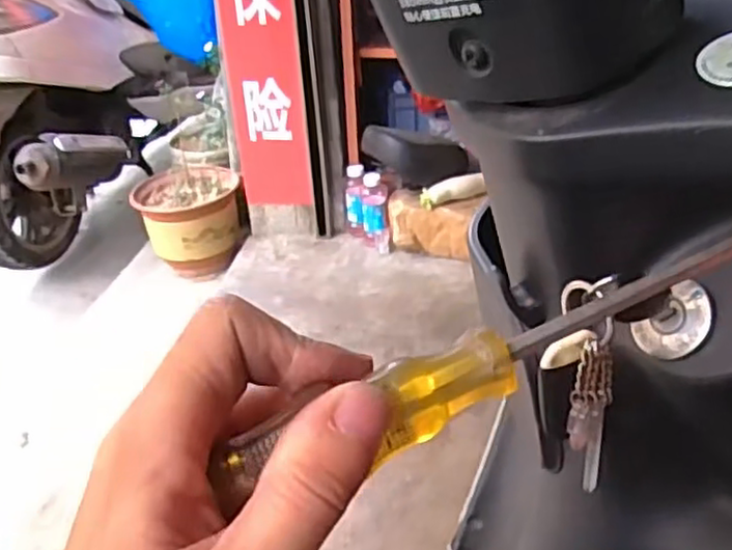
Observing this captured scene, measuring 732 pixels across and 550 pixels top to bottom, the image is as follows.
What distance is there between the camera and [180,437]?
0.596ft

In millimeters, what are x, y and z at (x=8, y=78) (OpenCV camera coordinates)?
(-975, -539, 2003)

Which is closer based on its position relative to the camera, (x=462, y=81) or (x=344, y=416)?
(x=344, y=416)

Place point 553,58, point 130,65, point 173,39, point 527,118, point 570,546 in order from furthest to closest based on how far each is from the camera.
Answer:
point 130,65 > point 173,39 > point 570,546 > point 527,118 > point 553,58

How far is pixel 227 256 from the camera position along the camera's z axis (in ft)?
7.041

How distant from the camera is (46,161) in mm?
2083

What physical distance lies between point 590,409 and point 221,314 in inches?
7.30

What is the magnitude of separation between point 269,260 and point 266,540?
1.813 meters

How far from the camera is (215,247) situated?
208.9cm

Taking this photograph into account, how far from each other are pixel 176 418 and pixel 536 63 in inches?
7.04

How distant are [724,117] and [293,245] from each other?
181.7cm

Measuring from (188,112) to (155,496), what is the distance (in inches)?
101.20

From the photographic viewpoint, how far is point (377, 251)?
6.436 feet

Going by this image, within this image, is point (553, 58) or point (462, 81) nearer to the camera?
point (553, 58)

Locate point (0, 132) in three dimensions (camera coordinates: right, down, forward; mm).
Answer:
(-1018, -400, 2049)

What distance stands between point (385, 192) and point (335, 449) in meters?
1.790

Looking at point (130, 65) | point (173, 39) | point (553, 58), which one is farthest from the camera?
point (130, 65)

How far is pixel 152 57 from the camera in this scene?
8.770ft

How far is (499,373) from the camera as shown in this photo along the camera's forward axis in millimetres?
202

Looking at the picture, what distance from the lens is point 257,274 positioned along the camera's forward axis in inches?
75.05

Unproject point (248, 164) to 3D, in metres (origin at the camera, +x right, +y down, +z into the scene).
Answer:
(-0.330, -0.312, 2.033)

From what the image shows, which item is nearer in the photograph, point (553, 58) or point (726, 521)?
point (553, 58)

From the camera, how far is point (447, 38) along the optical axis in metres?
0.279
